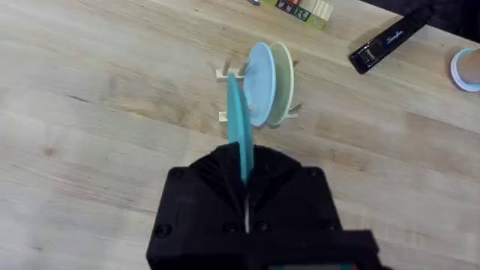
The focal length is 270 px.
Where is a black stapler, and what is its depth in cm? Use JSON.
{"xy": [386, 40], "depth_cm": 42.9}
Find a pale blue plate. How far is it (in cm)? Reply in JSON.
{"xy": [259, 75], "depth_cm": 37.5}
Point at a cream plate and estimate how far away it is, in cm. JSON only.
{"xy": [284, 71], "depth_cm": 35.1}
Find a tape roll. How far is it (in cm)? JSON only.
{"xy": [469, 68], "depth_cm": 48.3}
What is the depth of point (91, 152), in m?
0.395
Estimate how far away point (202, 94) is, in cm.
43.3
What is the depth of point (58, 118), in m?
0.394
